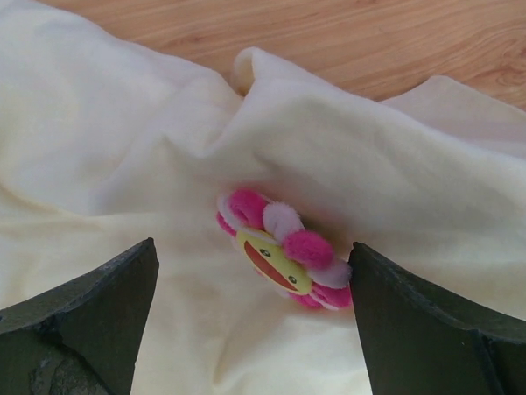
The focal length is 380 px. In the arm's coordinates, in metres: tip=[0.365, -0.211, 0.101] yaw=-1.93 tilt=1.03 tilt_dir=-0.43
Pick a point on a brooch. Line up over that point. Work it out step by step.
Brooch: pixel (282, 258)
Where the gripper would land: (252, 250)
Gap right in the image ≈ 0.011 m
Gap up in the image ≈ -0.003 m
Image right, in the arm's axes = (cos(yaw), sin(yaw)) = (cos(-1.93), sin(-1.93)) = (-0.352, -0.936)
Image up, in the arm's axes = (-sin(yaw), cos(yaw)) = (0.936, -0.352)
Move = gap right · image right + gap up · image up = 0.011 · (-0.352, -0.936) + (-0.003) · (0.936, -0.352) = (-0.007, -0.009) m
Goal = tip + move = (0.365, -0.211) + (-0.007, -0.009) = (0.358, -0.220) m
Length of the move = √((-0.007)² + (-0.009)²) = 0.011 m
Lined up to begin with (within 0.02 m)? 0.011 < 0.02, so yes
